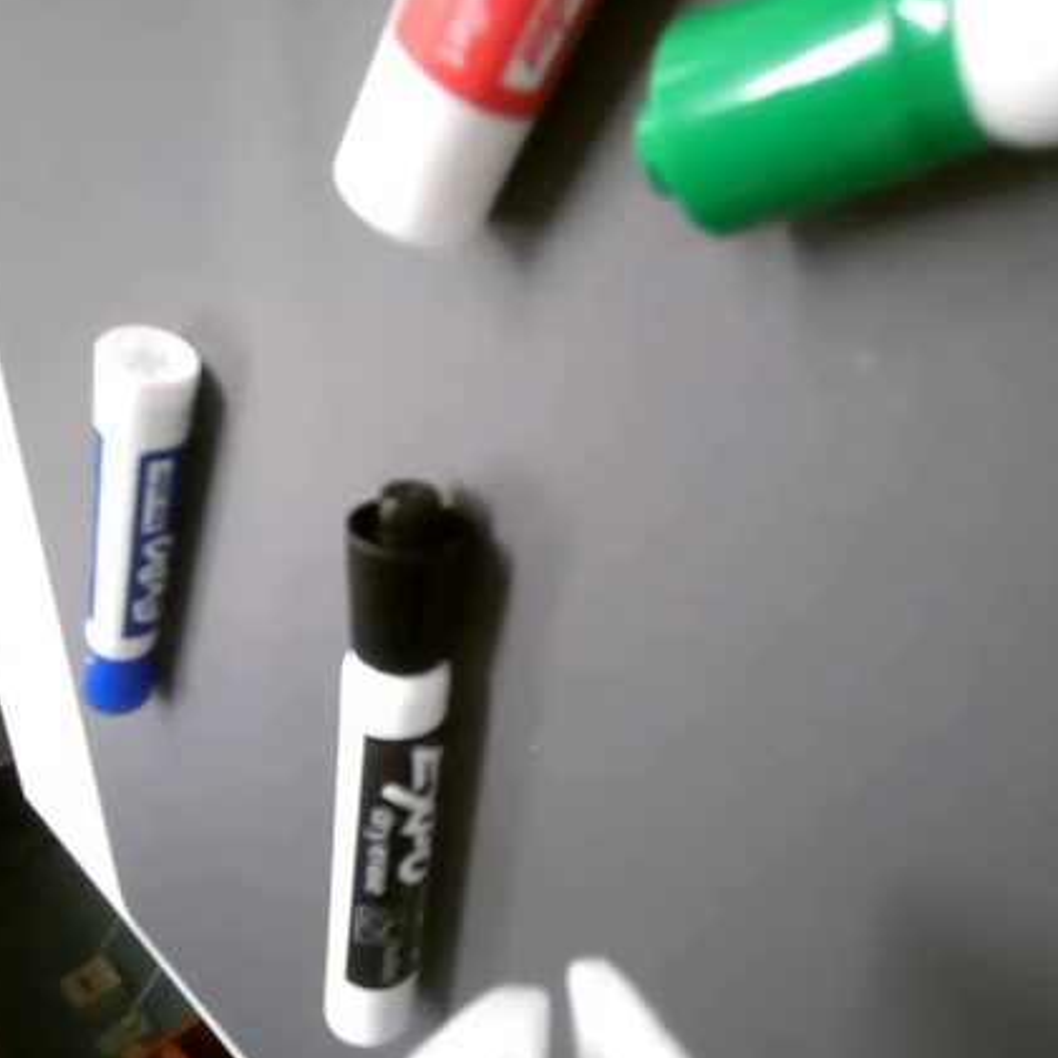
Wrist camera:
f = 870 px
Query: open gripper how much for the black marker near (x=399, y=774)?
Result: 1.7 cm
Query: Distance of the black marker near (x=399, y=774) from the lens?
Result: 13.9 cm
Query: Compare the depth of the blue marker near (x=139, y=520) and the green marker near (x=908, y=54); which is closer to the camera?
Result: The green marker
